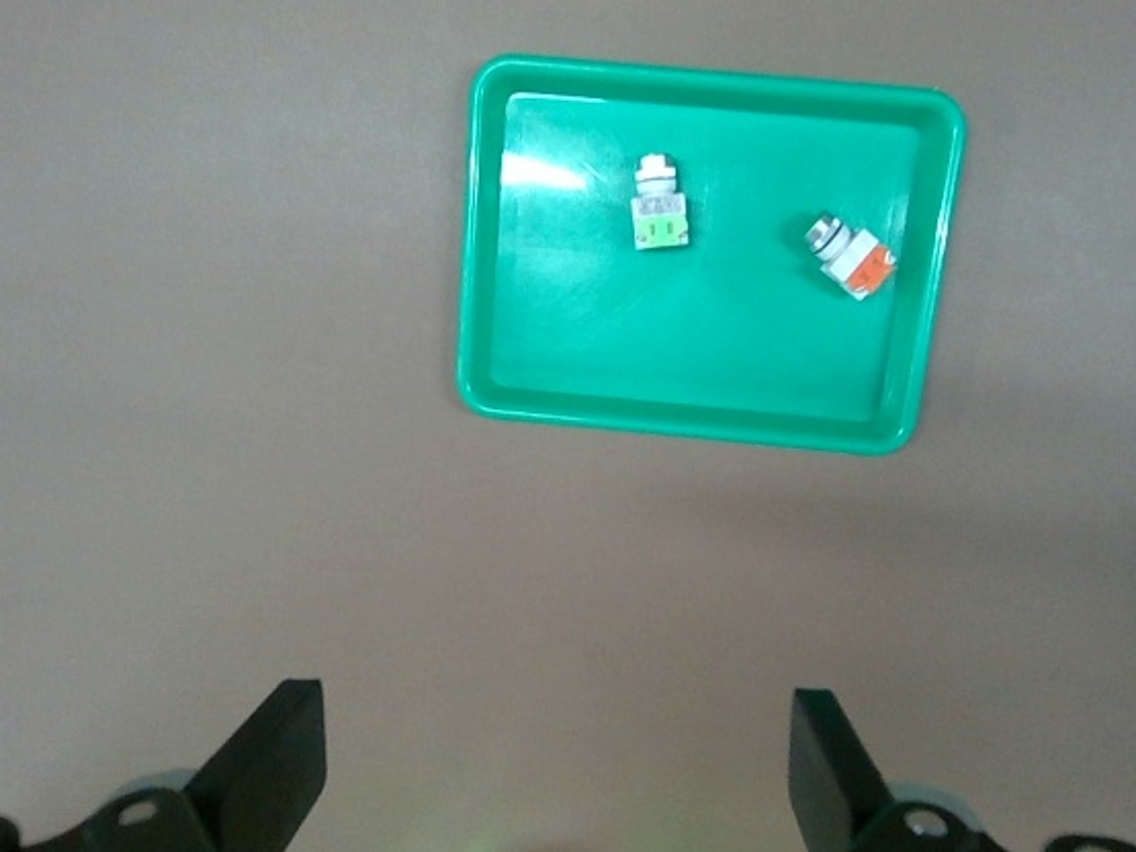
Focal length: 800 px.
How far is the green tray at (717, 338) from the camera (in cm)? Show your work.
Physical size ~ 33.5 cm
Opposite edges: (466, 235), (939, 274)
Apparent size = sqrt((939 - 466)**2 + (274 - 235)**2) = 475 px
Distance from the camera = focal length * physical size / apparent size = 800 * 33.5 / 475 = 56.4 cm
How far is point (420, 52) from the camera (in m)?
0.558
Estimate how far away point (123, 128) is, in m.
0.579
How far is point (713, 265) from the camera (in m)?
0.582
